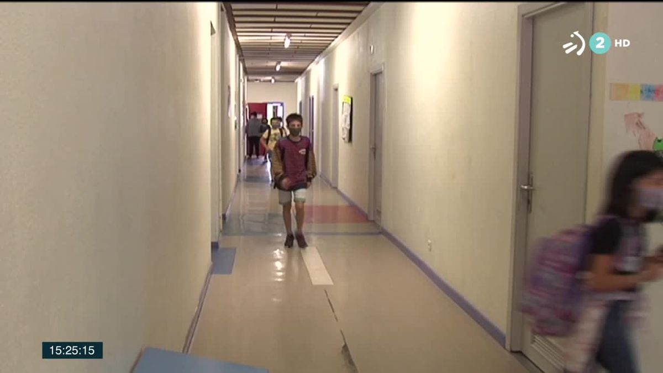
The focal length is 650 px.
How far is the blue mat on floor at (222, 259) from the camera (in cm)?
619.3
